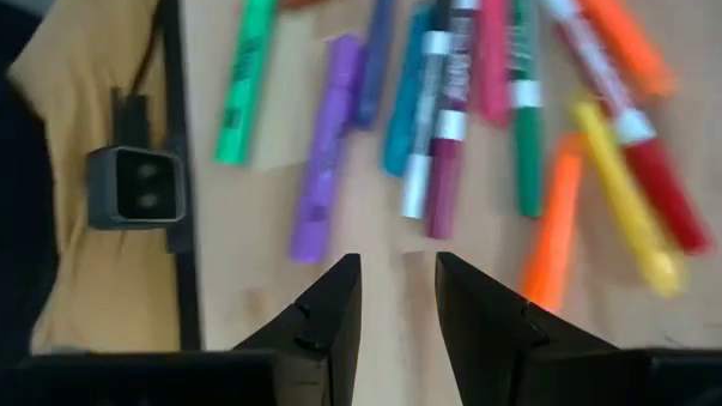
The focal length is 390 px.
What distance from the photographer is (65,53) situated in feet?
1.578

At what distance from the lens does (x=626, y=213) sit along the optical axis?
0.150 metres

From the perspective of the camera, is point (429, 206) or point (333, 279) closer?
point (333, 279)

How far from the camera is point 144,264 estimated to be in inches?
16.37

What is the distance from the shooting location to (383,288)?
0.204m

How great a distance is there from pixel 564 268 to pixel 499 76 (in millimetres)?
89

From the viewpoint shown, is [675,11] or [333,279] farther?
[675,11]

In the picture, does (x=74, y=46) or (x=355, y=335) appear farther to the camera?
(x=74, y=46)

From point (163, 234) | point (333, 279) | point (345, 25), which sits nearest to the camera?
point (333, 279)

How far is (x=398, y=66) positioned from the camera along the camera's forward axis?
202 millimetres

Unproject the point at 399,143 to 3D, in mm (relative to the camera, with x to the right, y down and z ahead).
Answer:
(19, -29, 191)

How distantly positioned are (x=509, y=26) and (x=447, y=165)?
0.068 metres

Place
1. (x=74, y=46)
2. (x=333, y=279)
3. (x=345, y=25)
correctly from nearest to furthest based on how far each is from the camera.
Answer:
(x=333, y=279), (x=345, y=25), (x=74, y=46)

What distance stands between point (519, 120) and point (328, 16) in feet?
0.407

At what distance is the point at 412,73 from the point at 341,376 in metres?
0.155

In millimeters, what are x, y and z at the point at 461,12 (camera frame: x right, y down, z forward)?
(47, -90, 182)

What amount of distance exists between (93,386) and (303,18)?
0.229 m

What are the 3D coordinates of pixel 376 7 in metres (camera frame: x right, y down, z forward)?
(0.008, -0.104, 0.205)

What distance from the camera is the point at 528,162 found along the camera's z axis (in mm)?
166

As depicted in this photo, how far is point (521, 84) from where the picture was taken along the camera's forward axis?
0.168 meters

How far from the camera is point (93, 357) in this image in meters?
0.036

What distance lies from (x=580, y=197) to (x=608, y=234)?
1.9 cm

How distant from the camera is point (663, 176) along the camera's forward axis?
14.6 cm
